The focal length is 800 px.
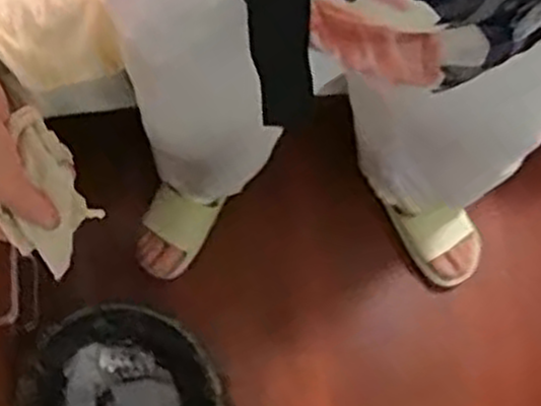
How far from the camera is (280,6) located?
41.9 centimetres

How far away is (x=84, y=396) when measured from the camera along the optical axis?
1.124 meters

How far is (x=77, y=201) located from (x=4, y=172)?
8.2 centimetres

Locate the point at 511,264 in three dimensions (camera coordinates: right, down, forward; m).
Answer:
(0.398, 0.103, 1.449)

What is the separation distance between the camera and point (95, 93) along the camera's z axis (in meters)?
1.061

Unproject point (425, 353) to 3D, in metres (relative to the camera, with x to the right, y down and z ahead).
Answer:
(0.248, 0.247, 1.385)

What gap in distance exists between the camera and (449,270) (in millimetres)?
1227

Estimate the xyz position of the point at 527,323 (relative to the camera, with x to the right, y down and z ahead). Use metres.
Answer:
(0.429, 0.205, 1.468)

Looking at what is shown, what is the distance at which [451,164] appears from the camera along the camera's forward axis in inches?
37.40

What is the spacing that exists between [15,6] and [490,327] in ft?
3.274

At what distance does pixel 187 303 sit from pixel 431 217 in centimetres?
37.4

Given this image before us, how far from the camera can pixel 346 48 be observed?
0.443 metres

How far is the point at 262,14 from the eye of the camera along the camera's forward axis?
427 millimetres

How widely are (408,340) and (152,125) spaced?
2.238ft

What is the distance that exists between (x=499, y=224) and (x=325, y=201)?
0.383m

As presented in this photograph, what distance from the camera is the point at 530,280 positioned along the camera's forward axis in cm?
146.5

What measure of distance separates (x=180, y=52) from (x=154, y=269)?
625mm

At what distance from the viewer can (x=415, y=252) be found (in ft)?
3.978
